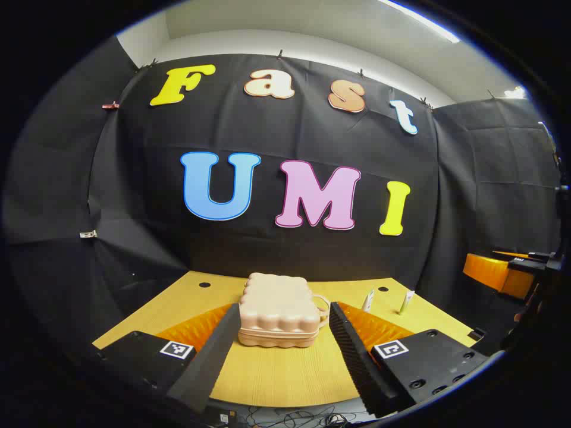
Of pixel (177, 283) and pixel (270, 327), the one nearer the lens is pixel (270, 327).
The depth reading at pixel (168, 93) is 0.63m.
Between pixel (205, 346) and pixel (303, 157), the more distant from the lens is pixel (303, 157).
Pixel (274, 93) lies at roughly 0.73m from the camera.
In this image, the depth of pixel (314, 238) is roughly 0.83m.
